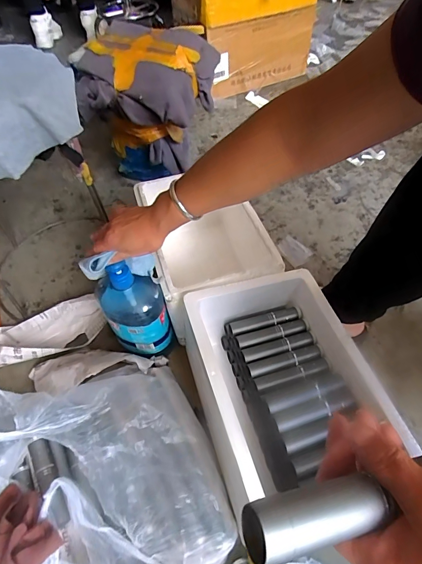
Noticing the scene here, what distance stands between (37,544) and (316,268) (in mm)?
698

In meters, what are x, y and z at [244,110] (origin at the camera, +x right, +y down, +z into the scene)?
(0.130, -0.653, 1.329)

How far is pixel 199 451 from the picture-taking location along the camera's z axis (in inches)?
20.92

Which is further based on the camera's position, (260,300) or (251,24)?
(251,24)

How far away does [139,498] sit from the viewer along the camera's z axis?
1.625 feet

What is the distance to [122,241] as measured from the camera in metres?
0.495

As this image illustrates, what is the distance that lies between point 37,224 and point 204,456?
73.2cm

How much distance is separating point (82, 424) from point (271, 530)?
1.519 ft

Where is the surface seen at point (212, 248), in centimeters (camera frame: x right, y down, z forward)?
(0.4, -7.9, 82.1)

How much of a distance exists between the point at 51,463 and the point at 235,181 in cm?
49.2

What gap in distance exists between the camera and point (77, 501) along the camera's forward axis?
50.7 centimetres

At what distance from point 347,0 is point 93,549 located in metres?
2.770

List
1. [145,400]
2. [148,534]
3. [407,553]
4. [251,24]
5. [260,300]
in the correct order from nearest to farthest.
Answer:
[407,553]
[148,534]
[145,400]
[260,300]
[251,24]

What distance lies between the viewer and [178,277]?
2.724 feet

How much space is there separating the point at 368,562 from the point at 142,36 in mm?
1046

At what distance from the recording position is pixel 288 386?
1.747ft

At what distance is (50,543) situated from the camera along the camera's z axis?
1.542 ft

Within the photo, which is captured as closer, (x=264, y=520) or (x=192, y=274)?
(x=264, y=520)

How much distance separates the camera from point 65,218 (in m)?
0.951

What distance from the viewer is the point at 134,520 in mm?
482

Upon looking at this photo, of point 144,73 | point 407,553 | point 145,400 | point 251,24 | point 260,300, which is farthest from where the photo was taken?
point 251,24

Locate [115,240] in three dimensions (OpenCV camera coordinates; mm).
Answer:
(-132, -59, 500)

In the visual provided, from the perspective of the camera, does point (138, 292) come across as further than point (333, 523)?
Yes
